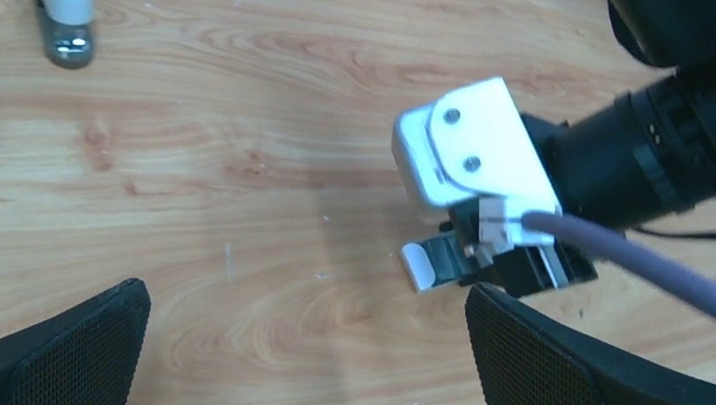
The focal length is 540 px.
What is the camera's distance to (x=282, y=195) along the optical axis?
0.329m

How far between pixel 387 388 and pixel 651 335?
23.7 cm

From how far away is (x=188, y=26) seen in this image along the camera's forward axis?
0.356m

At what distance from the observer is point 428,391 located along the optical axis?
1.026 ft

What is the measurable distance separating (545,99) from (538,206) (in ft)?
1.118

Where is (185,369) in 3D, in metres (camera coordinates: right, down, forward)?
(-0.085, 0.082, 0.255)

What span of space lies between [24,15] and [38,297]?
17.5 centimetres

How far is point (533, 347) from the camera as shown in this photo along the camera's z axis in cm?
10.7

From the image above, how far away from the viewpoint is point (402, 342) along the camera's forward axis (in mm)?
319

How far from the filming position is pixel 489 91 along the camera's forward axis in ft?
0.667

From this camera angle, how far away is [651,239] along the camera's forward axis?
0.478m

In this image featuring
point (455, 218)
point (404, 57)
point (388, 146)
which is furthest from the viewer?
point (404, 57)

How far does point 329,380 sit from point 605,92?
0.425m

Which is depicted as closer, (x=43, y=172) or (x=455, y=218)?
(x=455, y=218)

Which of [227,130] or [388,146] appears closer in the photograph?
[227,130]

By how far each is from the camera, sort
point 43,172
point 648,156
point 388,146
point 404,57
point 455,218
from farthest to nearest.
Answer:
point 404,57 → point 388,146 → point 43,172 → point 648,156 → point 455,218

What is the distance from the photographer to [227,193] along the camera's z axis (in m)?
0.312

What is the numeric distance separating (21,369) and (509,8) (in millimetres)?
557

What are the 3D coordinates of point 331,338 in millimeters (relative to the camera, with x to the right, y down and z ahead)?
(-16, 76, 300)

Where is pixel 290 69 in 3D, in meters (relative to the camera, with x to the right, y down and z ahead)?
(-0.049, -0.094, 0.380)

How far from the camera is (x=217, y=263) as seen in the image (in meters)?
0.289

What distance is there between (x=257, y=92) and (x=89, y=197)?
13.3cm

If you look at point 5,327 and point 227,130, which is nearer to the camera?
point 5,327
